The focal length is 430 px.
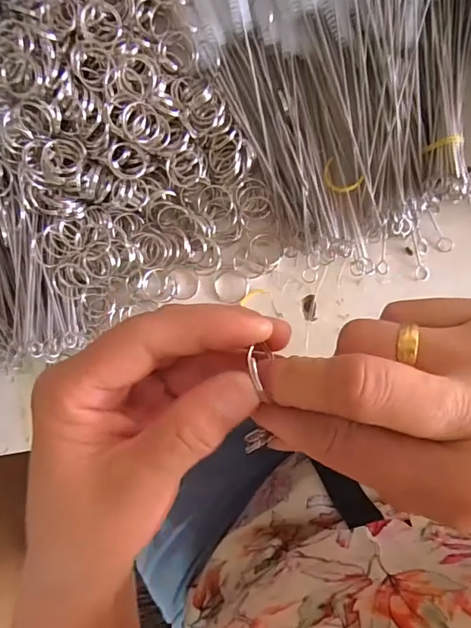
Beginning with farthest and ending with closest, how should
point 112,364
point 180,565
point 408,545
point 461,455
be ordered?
point 180,565, point 408,545, point 112,364, point 461,455

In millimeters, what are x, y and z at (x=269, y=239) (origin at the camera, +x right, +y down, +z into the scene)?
(24, -53, 305)

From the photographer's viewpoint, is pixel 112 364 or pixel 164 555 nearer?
pixel 112 364

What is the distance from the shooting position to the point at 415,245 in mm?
299

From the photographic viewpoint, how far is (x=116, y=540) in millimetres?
152

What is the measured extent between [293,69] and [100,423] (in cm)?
25.5

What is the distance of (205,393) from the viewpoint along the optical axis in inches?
5.64

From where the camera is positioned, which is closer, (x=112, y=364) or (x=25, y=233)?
(x=112, y=364)

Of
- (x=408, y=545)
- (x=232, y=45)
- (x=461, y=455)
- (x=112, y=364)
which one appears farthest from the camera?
(x=232, y=45)

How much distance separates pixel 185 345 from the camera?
145 millimetres

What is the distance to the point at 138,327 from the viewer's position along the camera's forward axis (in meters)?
0.146

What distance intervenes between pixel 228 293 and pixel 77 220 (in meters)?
0.115

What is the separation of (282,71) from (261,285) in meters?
0.143

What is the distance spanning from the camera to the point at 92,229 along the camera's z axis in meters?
0.299

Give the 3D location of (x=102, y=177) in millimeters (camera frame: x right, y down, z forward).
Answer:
(-93, -95, 302)

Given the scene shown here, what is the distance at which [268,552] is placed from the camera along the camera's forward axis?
300 mm

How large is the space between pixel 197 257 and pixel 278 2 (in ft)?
0.557

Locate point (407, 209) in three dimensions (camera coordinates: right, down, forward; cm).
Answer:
(11.4, -6.9, 28.7)

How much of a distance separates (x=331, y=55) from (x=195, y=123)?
0.097 meters

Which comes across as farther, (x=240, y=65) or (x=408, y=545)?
(x=240, y=65)

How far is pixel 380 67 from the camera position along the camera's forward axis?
26.9 centimetres

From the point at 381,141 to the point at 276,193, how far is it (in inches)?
2.92

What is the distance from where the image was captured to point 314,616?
0.199 m
